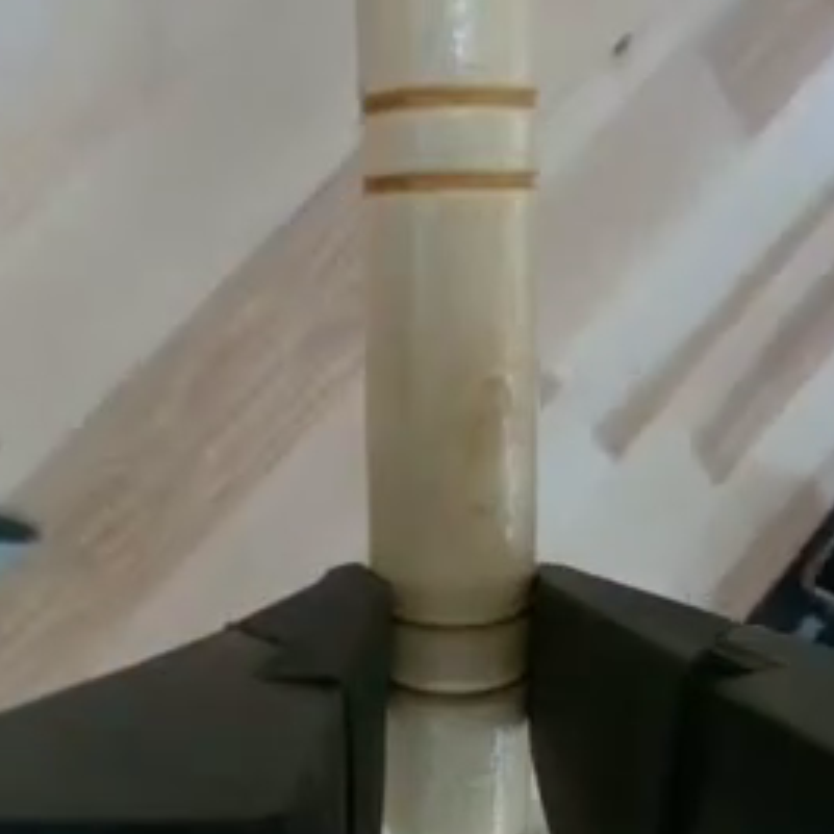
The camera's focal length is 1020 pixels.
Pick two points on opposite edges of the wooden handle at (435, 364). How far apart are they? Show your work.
Physical size ≈ 1.6 cm
Opposite edges: (369, 366), (535, 363)
Size in the image = √((535 - 369)² + (366 - 363)²) = 166 px
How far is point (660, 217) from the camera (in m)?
0.312
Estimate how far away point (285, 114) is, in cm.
25.0
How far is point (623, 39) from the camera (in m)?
0.290
